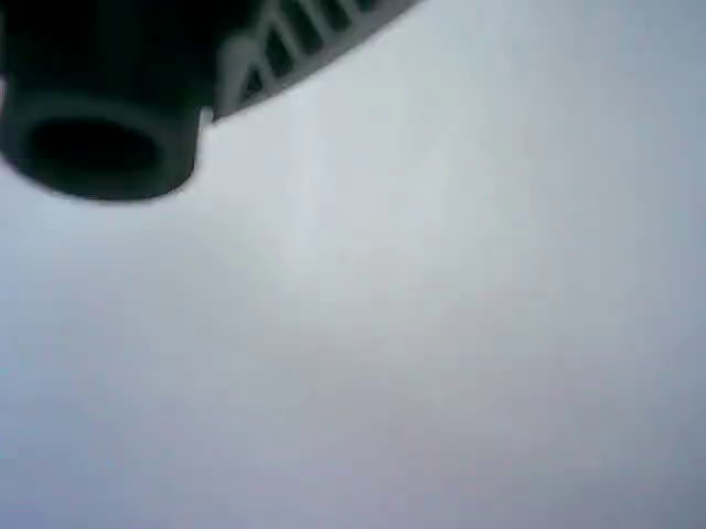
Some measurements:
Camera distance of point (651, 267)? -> Maybe 18.0 centimeters.
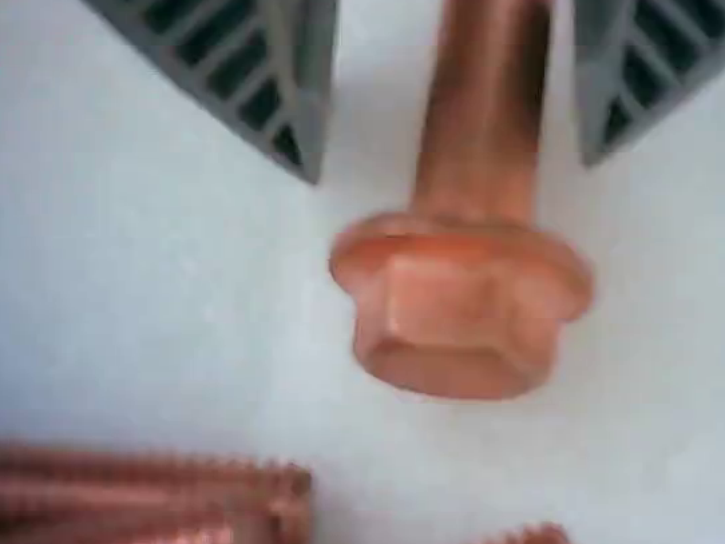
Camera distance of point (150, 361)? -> Maybe 14.6 centimeters.
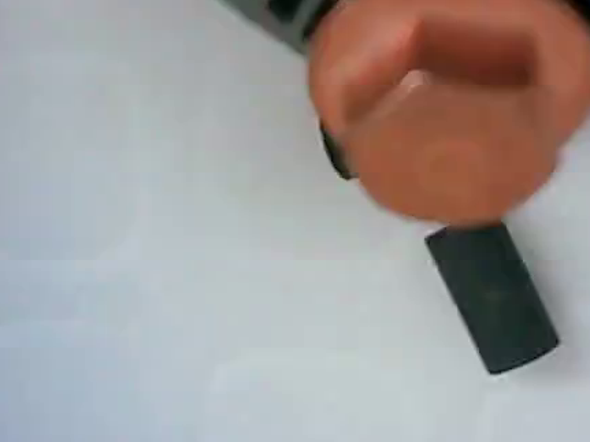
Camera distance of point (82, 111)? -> Maybe 30.0 centimeters.
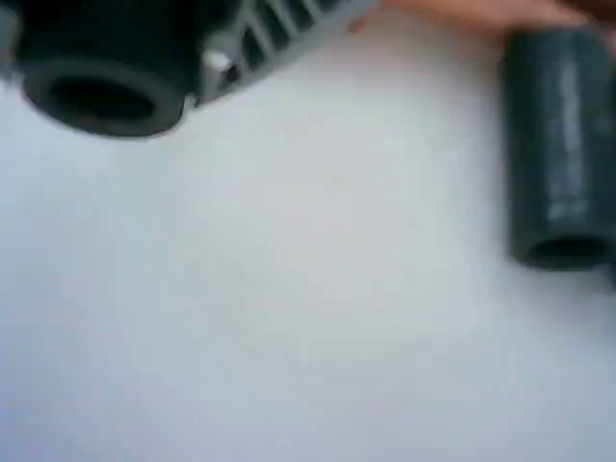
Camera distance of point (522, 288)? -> Maybe 16.2 centimeters.
